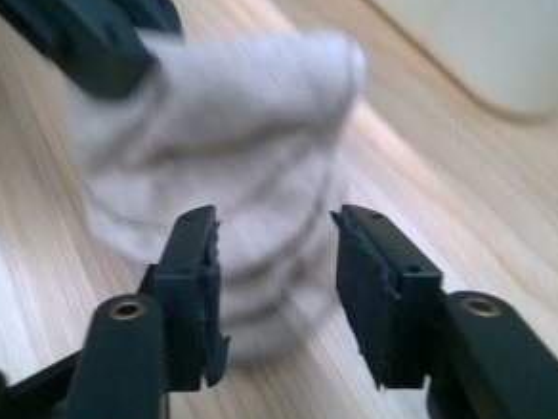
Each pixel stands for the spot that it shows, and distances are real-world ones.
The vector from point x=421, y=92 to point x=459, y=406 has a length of 146 mm.
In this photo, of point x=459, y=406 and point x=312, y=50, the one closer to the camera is point x=459, y=406.
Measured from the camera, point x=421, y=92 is 184 mm away.
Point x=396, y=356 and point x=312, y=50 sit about 77 mm from each other.
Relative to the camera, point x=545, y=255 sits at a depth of 152 mm.
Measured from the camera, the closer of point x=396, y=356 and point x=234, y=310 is point x=396, y=356.
